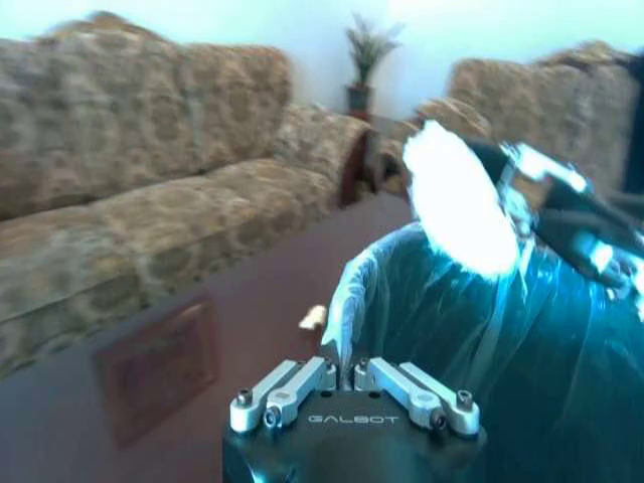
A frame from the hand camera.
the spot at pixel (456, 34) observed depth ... 296 cm.
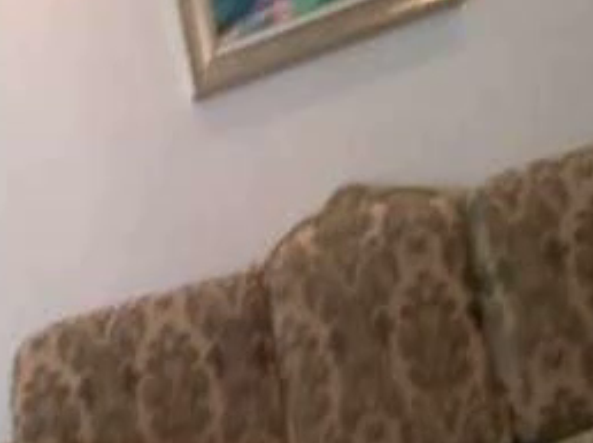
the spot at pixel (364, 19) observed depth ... 236 cm.
